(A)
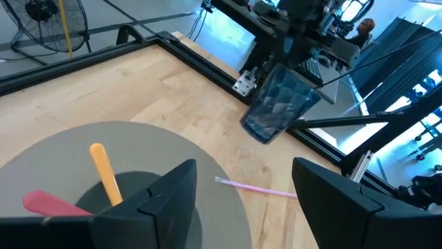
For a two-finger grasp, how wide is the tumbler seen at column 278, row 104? about 7.4 cm
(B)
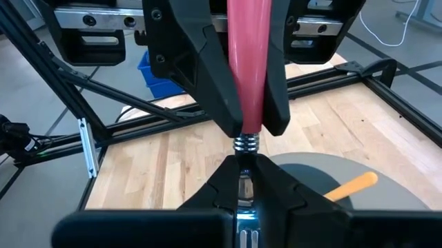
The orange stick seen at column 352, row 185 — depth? about 31.9 cm
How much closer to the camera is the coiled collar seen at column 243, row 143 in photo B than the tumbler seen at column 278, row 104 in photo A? 25.4 cm
